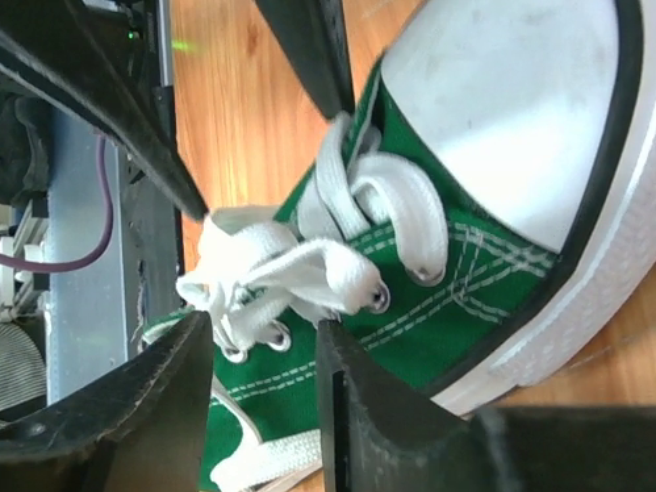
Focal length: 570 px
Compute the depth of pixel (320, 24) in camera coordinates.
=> 139 millimeters
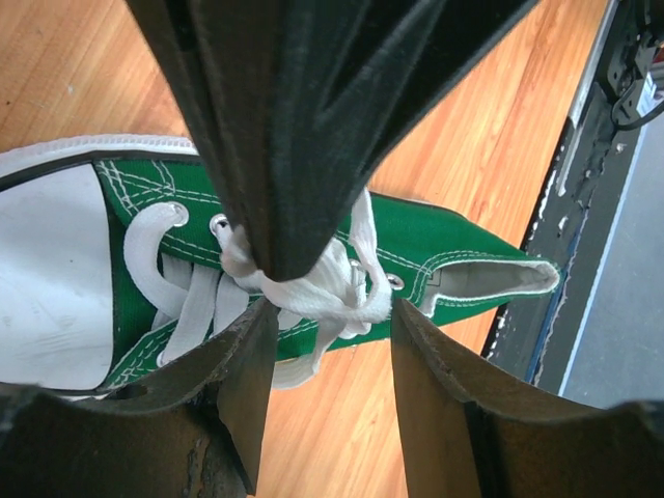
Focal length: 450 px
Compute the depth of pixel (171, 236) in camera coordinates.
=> 146 millimeters
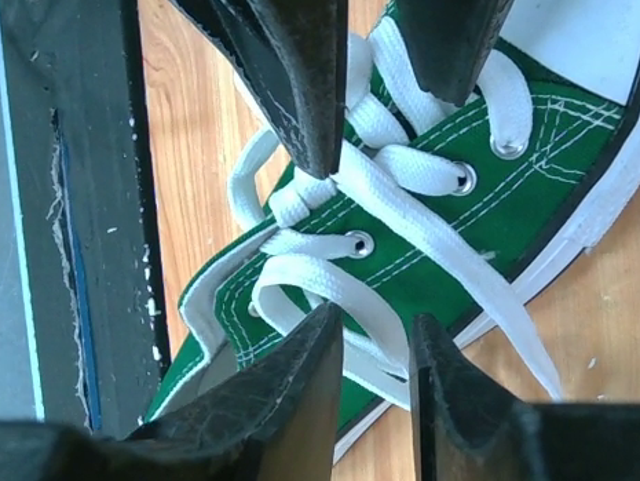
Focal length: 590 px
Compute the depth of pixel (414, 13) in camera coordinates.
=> 126 millimeters
